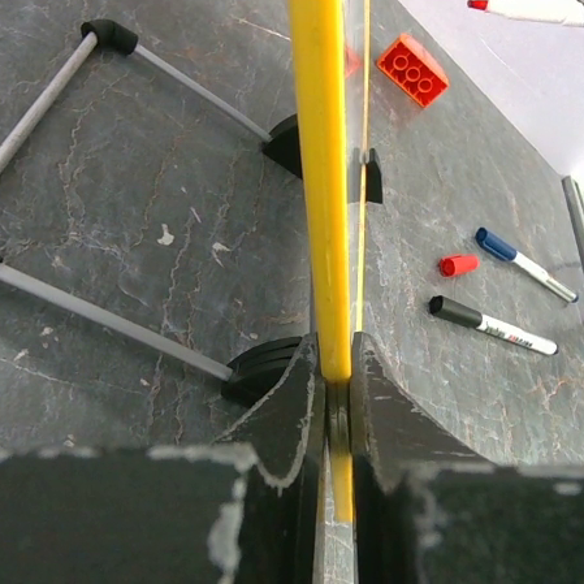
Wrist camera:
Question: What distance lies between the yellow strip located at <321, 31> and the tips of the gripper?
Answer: My estimate: 10 centimeters.

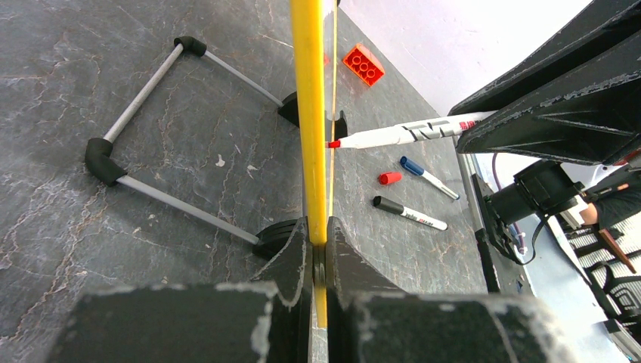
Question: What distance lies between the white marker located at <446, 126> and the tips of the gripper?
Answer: My estimate: 8 centimeters.

